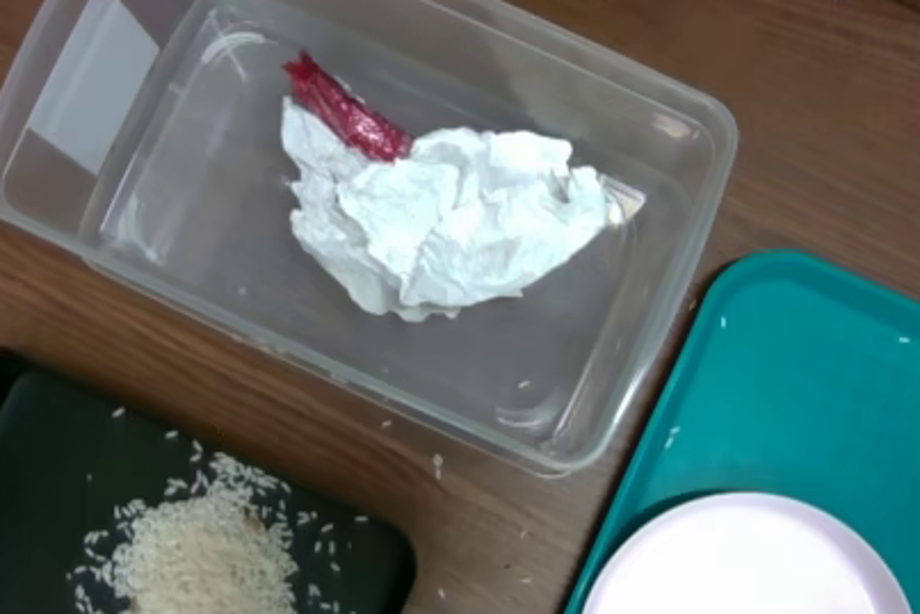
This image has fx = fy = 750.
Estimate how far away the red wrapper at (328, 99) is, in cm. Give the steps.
Physical size ≈ 8.0 cm
Edge pixels: (285, 65), (399, 156)
Size in pixels = √((399 - 285)² + (156 - 65)²) = 146 px
Distance from the camera = focal length × physical size / size in pixels = 750 × 8.0 / 146 = 41.1 cm
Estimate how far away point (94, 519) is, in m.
0.420
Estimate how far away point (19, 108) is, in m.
0.339
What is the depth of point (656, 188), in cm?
42.8
